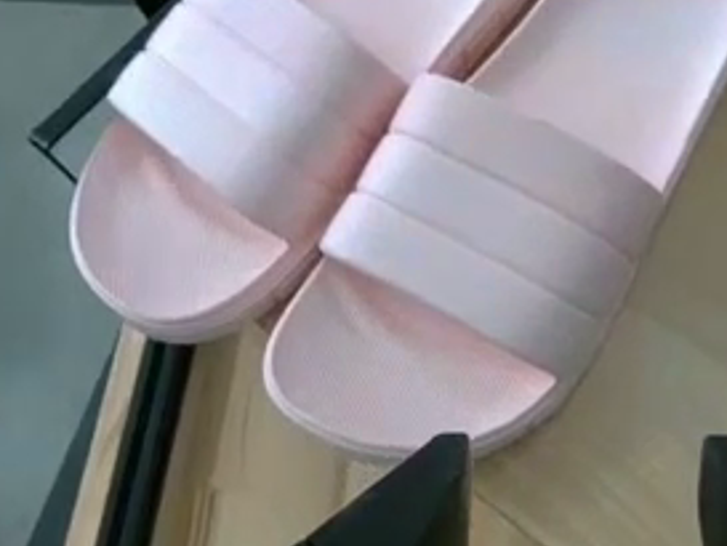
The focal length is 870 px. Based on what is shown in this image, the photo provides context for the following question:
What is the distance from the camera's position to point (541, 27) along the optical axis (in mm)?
335

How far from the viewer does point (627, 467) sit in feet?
0.927

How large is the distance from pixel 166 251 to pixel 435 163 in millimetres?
107

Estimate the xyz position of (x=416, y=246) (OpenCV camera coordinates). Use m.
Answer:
(0.018, -0.008, 0.272)

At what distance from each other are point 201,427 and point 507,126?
281mm

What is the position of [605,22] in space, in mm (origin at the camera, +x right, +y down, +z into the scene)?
(94, -97, 329)

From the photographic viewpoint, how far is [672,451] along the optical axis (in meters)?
0.281

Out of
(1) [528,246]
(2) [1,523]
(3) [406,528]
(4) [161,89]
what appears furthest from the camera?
(2) [1,523]

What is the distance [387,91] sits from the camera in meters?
0.300

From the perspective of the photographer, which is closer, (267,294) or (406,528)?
(406,528)

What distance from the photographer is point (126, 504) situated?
464 millimetres

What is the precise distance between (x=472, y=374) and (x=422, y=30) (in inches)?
5.53

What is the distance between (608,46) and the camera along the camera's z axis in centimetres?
32.6

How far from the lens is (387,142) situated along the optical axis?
28.8 centimetres

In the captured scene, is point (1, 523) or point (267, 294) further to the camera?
point (1, 523)

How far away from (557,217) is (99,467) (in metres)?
0.313

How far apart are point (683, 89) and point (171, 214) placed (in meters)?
0.194

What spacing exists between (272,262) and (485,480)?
0.349ft

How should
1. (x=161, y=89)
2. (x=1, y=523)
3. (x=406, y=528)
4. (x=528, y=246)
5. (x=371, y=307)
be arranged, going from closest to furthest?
(x=406, y=528)
(x=528, y=246)
(x=371, y=307)
(x=161, y=89)
(x=1, y=523)

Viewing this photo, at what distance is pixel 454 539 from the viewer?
8.5 cm

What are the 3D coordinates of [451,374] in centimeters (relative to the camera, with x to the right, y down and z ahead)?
(2.9, 3.3, 28.1)

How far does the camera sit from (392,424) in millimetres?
279

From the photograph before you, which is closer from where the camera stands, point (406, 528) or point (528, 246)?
point (406, 528)
